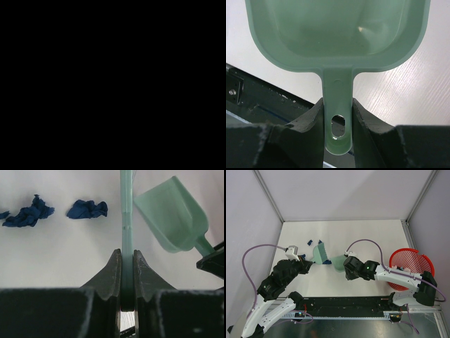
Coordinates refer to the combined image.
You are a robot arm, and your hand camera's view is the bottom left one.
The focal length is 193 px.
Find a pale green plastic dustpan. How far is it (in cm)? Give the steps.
Position in the image: (171, 220)
Edges: (155, 186), (194, 247)
Apparent size = √((194 − 155)² + (247 − 186)²) = 72 px
Physical size ≈ 13.7 cm
Depth = focal length × physical size ÷ apparent size = 193 × 13.7 ÷ 72 = 36.7 cm
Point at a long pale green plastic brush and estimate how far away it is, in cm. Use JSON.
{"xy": [126, 186], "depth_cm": 15.5}
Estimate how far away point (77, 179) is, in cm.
43.6
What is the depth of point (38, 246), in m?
0.36
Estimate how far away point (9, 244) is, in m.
0.35
